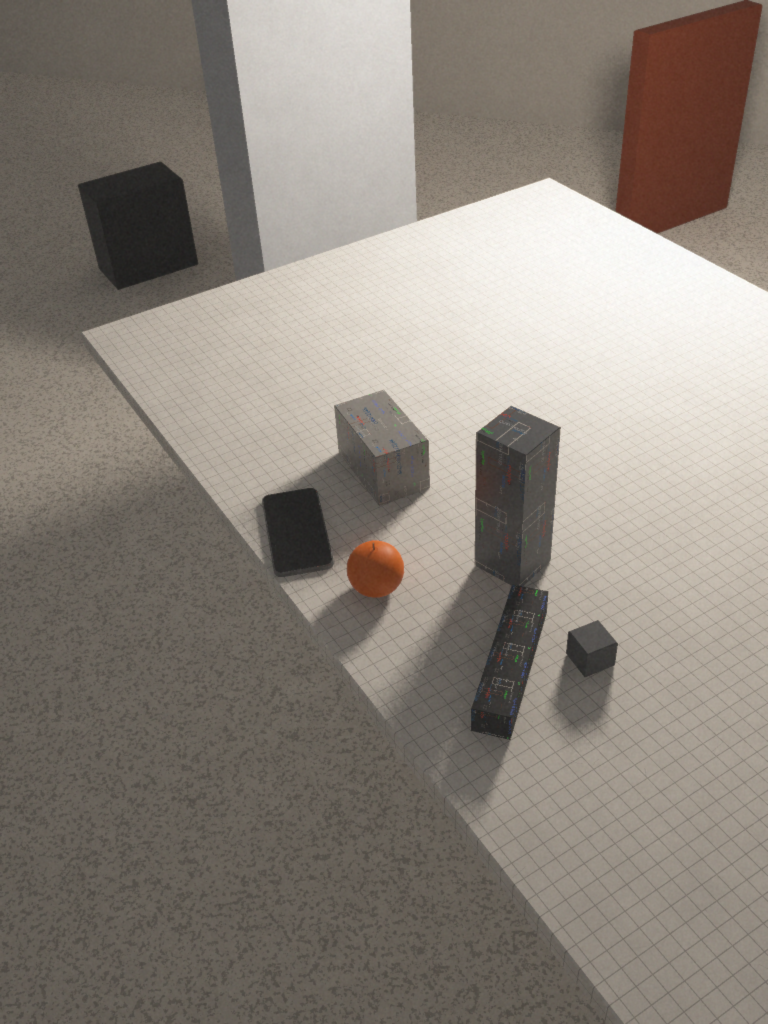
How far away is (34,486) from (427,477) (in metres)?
1.39

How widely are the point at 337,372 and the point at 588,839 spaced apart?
858 millimetres

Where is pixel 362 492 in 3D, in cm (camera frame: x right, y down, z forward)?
(-2.9, -2.6, 139.2)

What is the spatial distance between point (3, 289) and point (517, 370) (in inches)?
84.47

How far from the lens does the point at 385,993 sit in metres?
1.51

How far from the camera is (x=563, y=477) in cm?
139.5

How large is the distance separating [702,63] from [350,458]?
215.6cm

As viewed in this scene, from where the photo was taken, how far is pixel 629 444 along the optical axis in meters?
1.44

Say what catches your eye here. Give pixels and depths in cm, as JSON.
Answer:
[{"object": "box", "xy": [509, 662], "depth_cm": 110.9}]

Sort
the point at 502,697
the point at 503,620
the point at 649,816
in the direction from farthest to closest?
the point at 503,620 → the point at 502,697 → the point at 649,816

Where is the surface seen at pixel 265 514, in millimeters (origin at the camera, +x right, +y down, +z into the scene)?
(-154, 3, 1356)

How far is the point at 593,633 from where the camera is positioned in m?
1.13

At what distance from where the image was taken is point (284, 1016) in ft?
4.92

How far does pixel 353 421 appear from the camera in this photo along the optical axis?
1376mm

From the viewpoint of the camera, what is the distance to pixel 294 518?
53.02 inches

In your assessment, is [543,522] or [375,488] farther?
[375,488]

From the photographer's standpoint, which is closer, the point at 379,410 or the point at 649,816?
the point at 649,816

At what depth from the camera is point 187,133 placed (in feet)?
13.32
